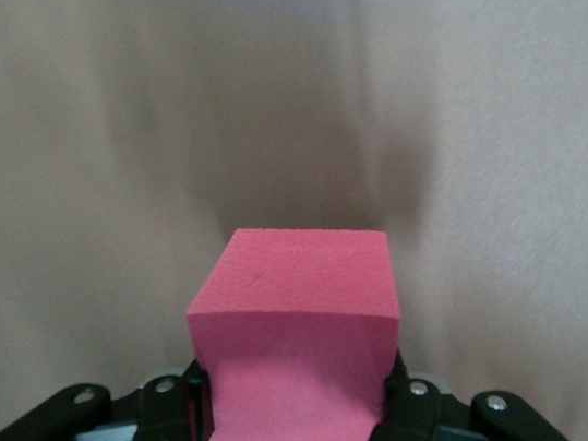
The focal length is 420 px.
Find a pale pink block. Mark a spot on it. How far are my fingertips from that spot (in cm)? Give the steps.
Where the fingertips would meet: at (305, 363), depth ~ 16.4 cm
Pale pink block: at (292, 318), depth ~ 11.9 cm
Ahead = object depth - fingertip depth = 11.9 - 16.4 = -4.5 cm
Right of the fingertips ~ -0.1 cm
Down from the fingertips ~ -3.0 cm
Total distance = sqrt(ahead**2 + right**2 + down**2) = sqrt((-4.5)**2 + (-0.1)**2 + (-3.0)**2) = 5.4 cm
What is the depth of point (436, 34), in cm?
16.3
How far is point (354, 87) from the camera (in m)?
0.174
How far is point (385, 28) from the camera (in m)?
0.166
